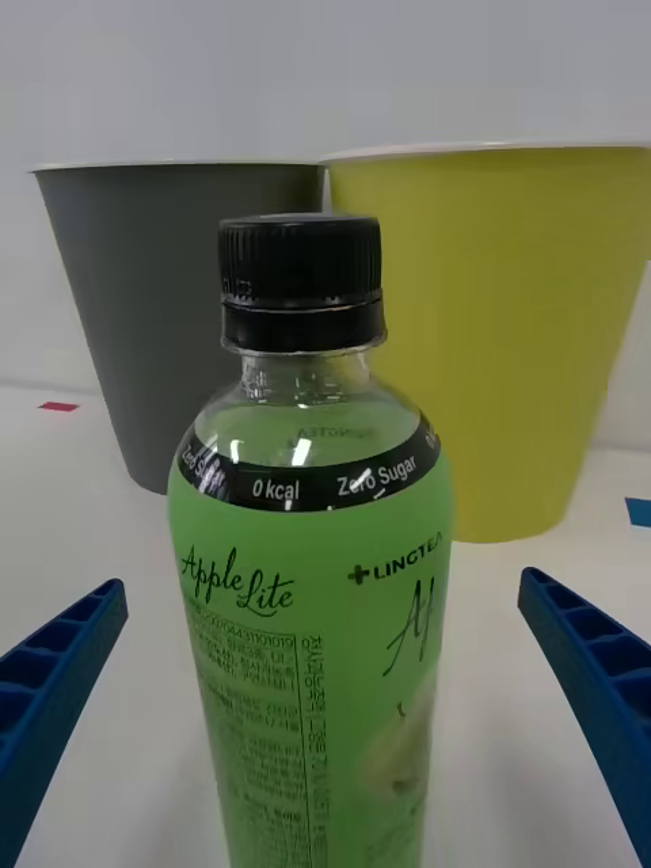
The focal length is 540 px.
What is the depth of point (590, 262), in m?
0.260
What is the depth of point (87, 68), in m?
0.456
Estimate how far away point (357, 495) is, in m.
0.092
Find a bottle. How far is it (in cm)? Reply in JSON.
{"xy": [311, 532], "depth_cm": 9.1}
